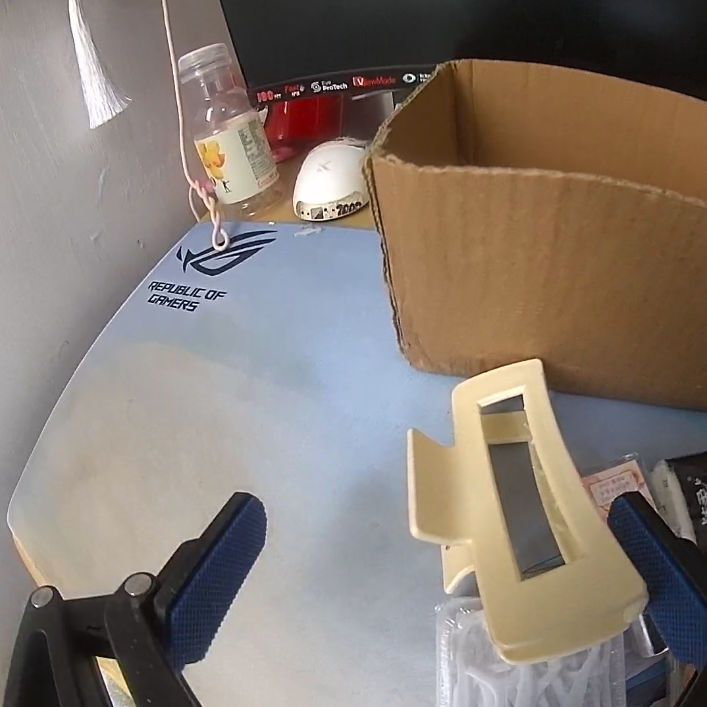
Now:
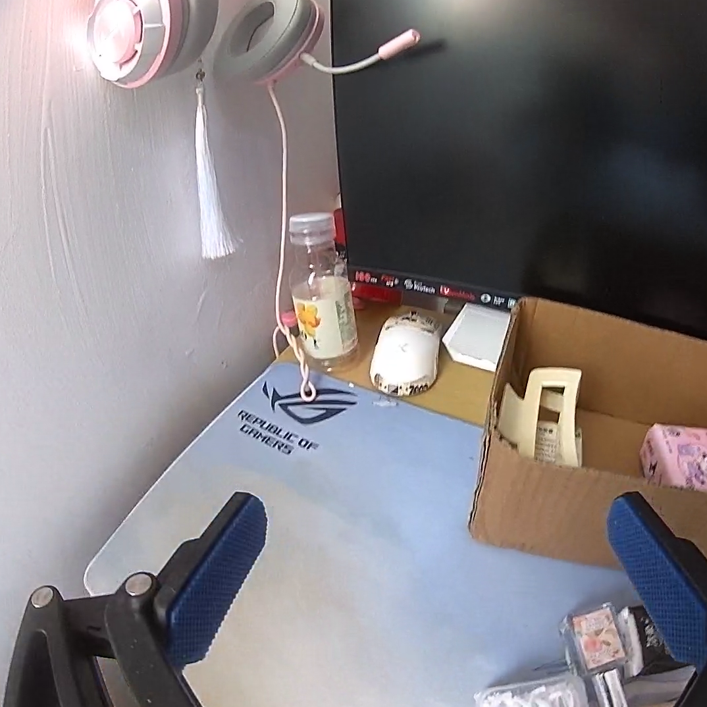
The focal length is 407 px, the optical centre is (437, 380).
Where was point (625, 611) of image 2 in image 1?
[661, 467]
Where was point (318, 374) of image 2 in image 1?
[236, 223]
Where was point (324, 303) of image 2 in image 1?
[226, 136]
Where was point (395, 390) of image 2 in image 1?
[320, 214]
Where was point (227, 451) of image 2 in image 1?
[134, 328]
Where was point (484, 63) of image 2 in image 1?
out of view
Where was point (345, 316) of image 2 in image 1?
[254, 146]
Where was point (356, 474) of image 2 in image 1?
[265, 314]
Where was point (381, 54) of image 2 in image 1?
out of view
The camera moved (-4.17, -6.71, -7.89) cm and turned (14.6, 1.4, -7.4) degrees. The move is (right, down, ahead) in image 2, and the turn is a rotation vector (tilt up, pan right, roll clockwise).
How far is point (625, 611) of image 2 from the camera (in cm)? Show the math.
In image 1: (661, 467)
Lens distortion: too large to triangulate
Depth ≈ 20.4 cm
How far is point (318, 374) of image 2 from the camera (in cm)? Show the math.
In image 1: (236, 223)
Lens distortion: too large to triangulate
Depth ≈ 38.7 cm
